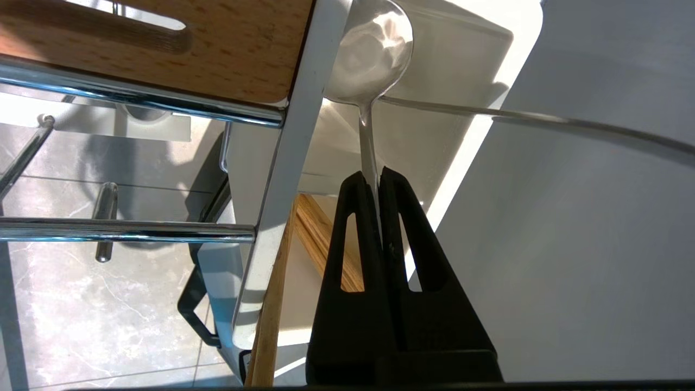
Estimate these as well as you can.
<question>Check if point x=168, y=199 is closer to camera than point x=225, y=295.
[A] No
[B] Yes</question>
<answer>[A]</answer>
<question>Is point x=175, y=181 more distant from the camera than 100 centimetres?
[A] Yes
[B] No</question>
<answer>[B]</answer>
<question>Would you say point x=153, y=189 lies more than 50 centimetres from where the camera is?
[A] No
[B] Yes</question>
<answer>[B]</answer>
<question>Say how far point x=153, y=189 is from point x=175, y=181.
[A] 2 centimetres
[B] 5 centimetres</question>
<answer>[B]</answer>
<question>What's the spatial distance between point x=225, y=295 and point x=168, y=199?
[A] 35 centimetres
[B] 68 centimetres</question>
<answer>[A]</answer>
